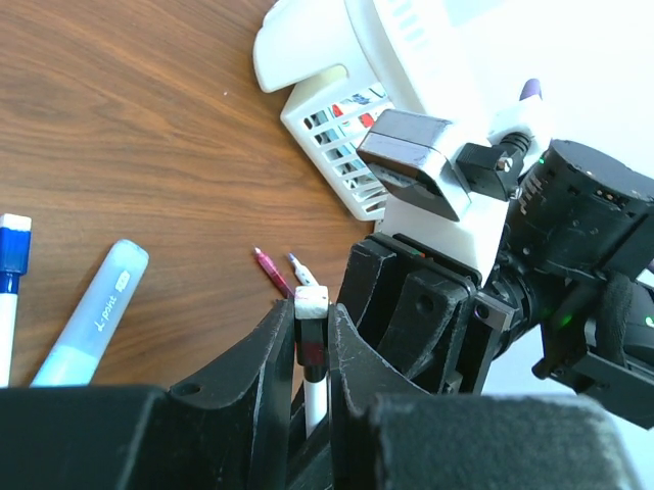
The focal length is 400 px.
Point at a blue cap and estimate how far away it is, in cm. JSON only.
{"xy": [14, 227], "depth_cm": 19.7}
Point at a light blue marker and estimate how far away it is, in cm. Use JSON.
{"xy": [72, 362], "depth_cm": 20.0}
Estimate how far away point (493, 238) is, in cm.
16.5
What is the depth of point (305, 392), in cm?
16.0
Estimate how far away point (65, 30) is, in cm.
25.8
